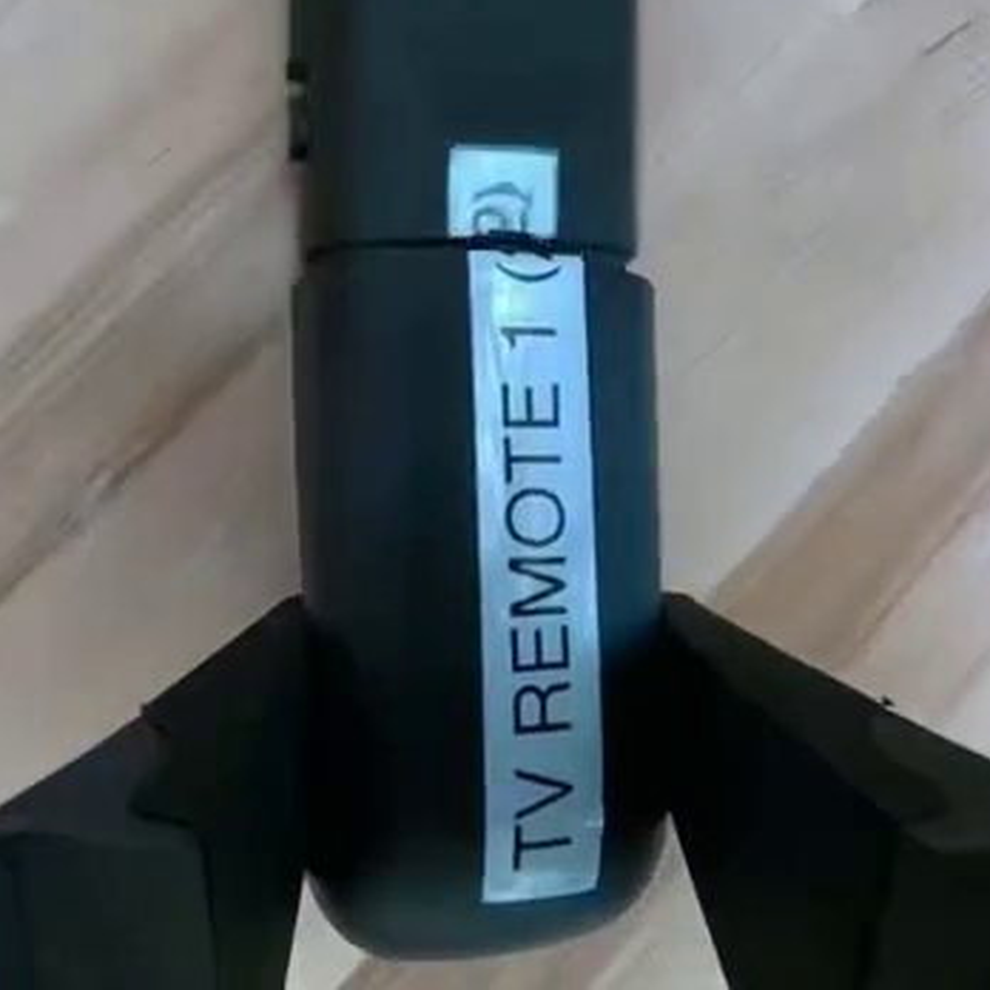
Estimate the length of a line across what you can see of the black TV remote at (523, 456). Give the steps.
True size: about 3.8 cm
Opposite edges: (298, 465), (656, 451)
Apparent size = sqrt((656 - 298)^2 + (465 - 451)^2) = 358 px
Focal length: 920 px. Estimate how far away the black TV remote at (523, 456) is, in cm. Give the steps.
Distance from the camera = focal length * true size / apparent size = 920 * 3.8 / 358 = 9.8 cm
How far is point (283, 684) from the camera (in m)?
0.082
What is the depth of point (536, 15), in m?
0.098
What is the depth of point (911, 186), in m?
0.138
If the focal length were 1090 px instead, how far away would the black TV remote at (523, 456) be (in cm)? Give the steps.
Distance from the camera = focal length * true size / apparent size = 1090 * 3.8 / 358 = 11.6 cm
